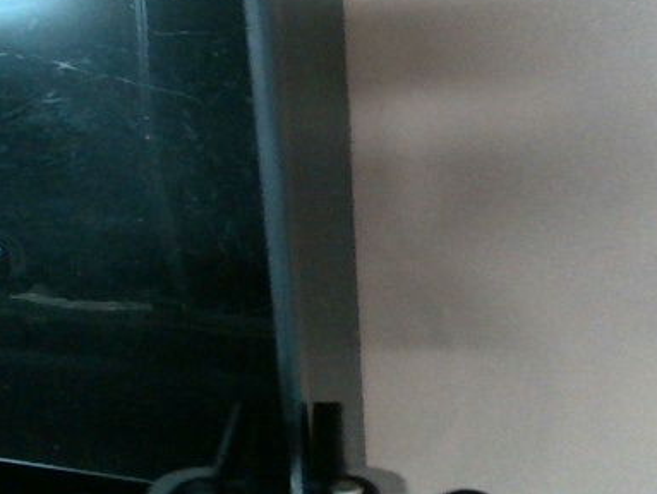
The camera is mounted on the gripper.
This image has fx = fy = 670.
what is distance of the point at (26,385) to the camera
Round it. ~0.31 meters
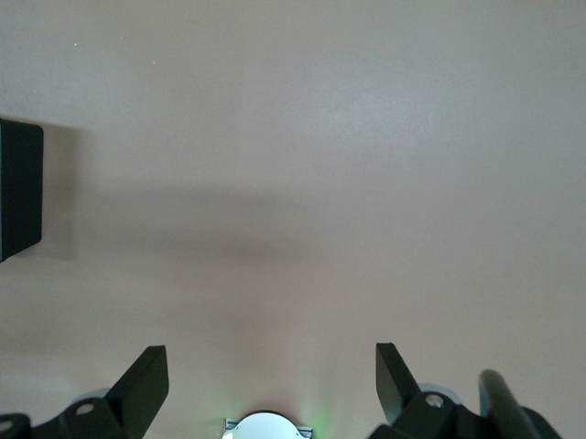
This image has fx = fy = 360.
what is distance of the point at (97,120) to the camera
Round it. ~0.63 meters
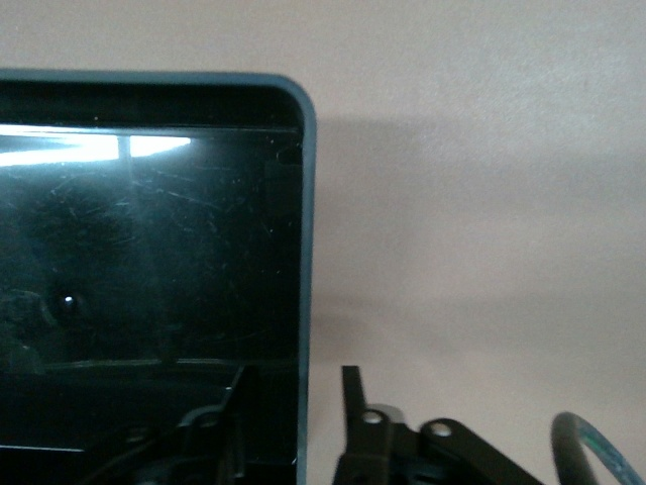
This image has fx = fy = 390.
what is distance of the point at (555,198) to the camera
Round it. ~0.22 meters
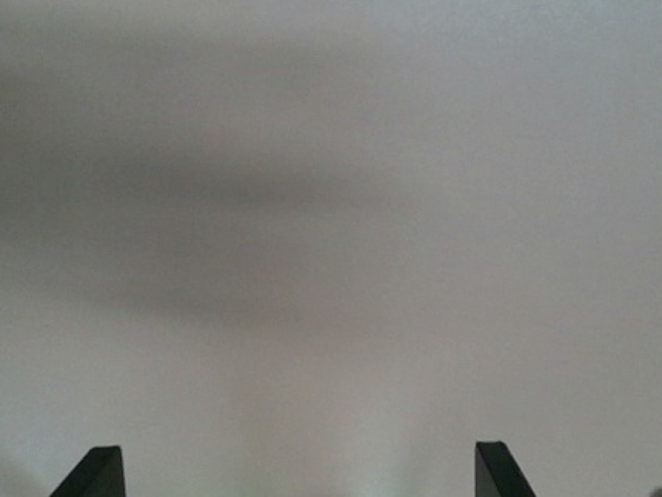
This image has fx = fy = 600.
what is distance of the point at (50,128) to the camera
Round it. ~0.55 meters
